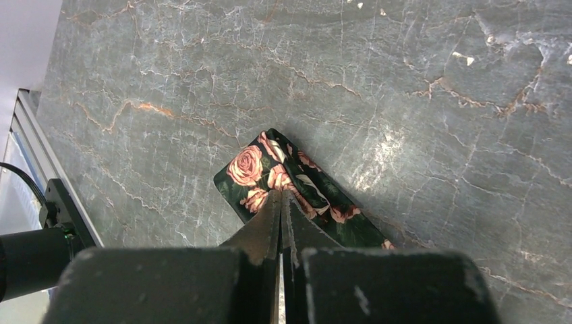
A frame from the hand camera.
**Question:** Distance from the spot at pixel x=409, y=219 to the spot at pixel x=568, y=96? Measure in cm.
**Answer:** Around 7.3 cm.

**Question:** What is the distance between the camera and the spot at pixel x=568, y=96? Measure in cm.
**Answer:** Around 10.5 cm.

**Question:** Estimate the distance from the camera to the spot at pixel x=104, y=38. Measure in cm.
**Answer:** Around 30.5 cm.

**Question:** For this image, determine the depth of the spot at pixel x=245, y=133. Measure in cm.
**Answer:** Around 19.2 cm.

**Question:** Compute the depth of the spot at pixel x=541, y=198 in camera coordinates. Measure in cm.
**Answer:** Around 10.8 cm.

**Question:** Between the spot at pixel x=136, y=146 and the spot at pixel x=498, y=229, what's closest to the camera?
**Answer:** The spot at pixel x=498, y=229.

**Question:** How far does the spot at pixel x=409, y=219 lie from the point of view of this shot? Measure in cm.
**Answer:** Around 13.4 cm.

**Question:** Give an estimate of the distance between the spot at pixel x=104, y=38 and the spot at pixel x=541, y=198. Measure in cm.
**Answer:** Around 37.6 cm.

